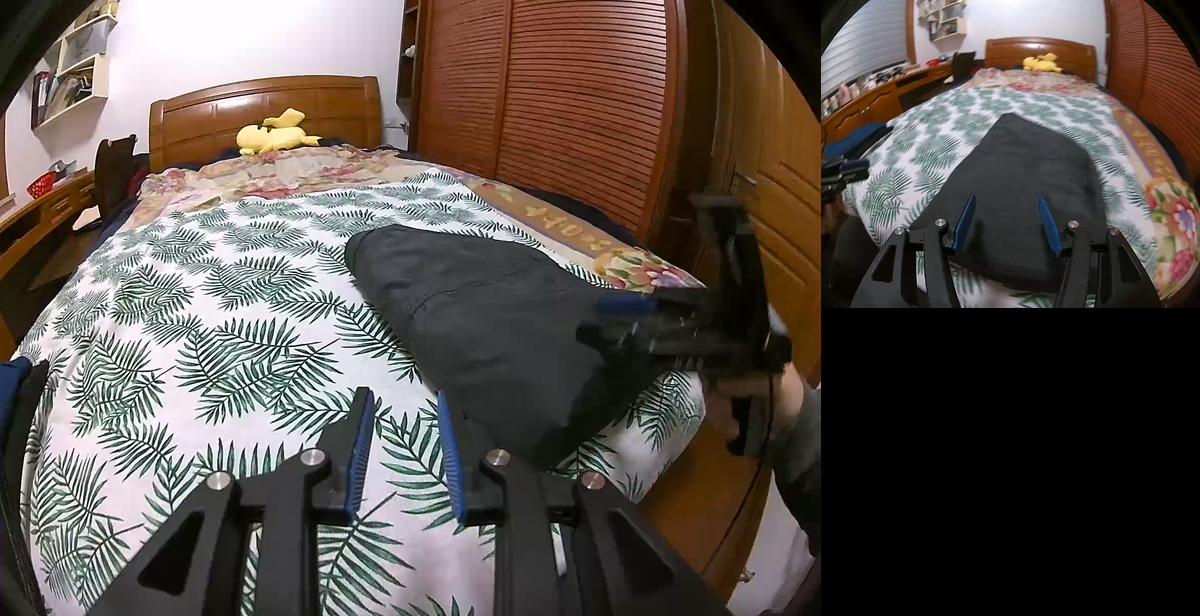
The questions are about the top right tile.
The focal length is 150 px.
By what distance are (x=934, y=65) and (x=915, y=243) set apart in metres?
2.08

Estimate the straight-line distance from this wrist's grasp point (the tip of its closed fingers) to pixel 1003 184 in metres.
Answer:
0.07

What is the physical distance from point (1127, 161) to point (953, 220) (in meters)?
0.45

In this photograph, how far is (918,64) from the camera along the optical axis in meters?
1.44

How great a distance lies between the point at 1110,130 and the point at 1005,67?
5.368ft

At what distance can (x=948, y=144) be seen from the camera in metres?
0.41

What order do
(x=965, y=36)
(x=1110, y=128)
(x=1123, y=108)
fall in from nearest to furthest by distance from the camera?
(x=1110, y=128) < (x=1123, y=108) < (x=965, y=36)

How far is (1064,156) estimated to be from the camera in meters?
0.24

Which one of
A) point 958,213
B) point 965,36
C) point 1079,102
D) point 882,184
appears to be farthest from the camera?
point 965,36

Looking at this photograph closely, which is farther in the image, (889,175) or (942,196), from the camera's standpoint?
(889,175)

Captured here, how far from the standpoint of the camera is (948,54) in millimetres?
1770

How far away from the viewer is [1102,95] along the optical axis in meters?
0.70

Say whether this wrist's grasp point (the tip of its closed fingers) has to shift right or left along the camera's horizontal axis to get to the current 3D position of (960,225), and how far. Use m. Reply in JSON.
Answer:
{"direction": "left", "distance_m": 0.029}

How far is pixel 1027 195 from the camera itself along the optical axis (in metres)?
0.18

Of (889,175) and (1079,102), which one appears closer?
(889,175)

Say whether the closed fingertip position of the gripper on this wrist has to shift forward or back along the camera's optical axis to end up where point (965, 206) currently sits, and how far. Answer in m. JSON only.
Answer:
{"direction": "back", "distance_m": 0.031}

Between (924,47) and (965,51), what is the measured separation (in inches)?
25.96

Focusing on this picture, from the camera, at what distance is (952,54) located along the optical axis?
1.76 m

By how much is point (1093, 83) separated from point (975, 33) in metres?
1.73

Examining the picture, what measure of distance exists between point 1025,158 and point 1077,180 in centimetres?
9.2

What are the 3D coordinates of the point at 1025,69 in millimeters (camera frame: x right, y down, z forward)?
(211, -1007, 1439)

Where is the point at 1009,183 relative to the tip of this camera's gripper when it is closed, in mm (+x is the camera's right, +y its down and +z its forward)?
(3, -1, 71)

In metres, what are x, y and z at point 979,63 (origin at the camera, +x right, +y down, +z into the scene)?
(-0.347, -1.232, 1.595)

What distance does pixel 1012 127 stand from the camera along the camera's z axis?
31.8 centimetres

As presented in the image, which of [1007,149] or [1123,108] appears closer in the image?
[1007,149]

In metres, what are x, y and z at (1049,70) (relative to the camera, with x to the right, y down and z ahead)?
(0.473, -0.968, 1.376)

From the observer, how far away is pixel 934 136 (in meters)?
0.45
